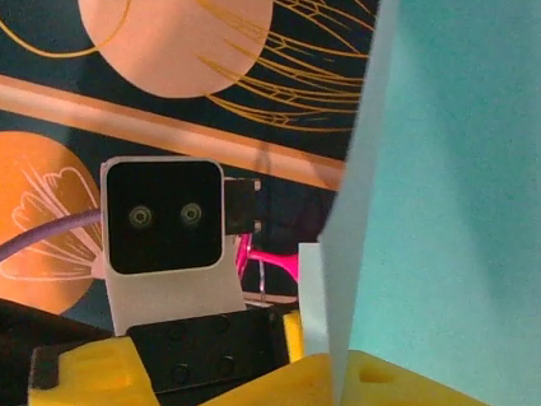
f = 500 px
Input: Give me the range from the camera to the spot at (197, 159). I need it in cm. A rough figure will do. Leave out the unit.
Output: 20
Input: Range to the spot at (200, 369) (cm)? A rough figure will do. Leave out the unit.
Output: 19
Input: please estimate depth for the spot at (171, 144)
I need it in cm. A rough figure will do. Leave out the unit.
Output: 70
